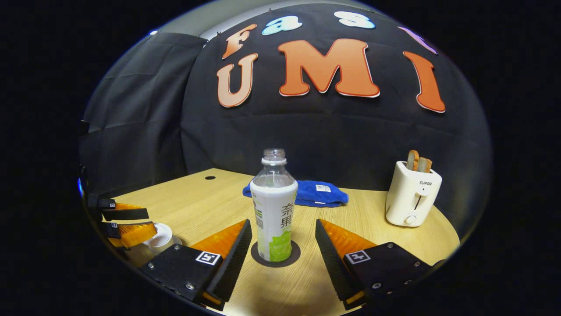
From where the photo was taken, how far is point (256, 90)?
50.9cm

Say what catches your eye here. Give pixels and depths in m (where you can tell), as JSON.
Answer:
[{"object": "water bottle", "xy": [274, 206]}, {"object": "dark coaster", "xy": [276, 263], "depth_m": 0.181}, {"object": "teacup", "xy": [161, 239]}, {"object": "desk", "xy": [210, 206], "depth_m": 0.365}]

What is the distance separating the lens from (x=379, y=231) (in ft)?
0.771

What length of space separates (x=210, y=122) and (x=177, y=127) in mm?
294

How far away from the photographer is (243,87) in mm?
531

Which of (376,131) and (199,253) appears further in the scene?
(376,131)

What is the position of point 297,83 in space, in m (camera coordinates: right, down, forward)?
(0.058, -0.317, 0.429)

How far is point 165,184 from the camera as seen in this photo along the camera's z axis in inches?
18.10

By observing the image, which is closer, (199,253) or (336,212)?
(199,253)

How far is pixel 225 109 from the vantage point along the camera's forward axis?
0.601 m

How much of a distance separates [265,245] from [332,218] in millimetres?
219

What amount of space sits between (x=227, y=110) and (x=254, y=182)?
0.586 m

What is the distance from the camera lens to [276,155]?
0.156m

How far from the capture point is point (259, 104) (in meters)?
0.527

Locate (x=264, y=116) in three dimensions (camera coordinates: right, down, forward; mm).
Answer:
(-67, -205, 535)

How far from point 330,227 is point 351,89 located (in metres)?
0.451

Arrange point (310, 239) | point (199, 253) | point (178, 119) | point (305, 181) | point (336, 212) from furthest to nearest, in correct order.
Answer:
point (178, 119)
point (305, 181)
point (336, 212)
point (310, 239)
point (199, 253)

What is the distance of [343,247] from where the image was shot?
81mm
